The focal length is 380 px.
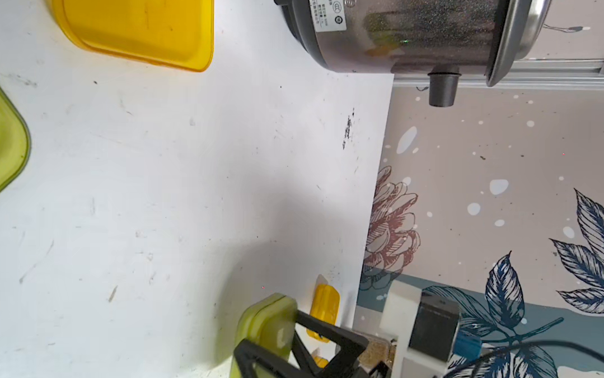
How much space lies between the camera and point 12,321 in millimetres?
143

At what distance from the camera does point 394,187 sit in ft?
2.87

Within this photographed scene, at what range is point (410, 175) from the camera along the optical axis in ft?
2.85

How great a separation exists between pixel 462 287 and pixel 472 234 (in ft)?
0.33

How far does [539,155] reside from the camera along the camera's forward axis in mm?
784

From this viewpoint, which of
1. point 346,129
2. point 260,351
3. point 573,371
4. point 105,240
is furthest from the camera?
point 573,371

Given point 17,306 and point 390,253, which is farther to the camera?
point 390,253

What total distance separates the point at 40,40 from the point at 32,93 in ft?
0.07

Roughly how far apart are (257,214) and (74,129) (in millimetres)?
192

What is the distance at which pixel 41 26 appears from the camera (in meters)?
0.14

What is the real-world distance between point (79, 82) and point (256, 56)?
162mm

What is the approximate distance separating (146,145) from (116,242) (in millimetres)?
52

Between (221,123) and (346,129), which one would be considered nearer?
(221,123)

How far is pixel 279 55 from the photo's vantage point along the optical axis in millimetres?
337

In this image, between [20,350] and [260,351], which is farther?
[260,351]

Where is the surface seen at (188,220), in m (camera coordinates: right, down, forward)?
(-0.076, 0.020, 0.244)

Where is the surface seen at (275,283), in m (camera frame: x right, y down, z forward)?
(-0.030, 0.093, 0.394)

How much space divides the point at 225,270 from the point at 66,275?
0.14 m

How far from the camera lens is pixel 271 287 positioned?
0.39 meters

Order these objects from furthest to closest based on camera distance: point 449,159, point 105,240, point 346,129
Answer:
point 449,159
point 346,129
point 105,240

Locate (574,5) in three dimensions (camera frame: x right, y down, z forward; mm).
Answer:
(425, -270, 647)

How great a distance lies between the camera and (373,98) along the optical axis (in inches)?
27.78

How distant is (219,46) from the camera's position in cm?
25.3
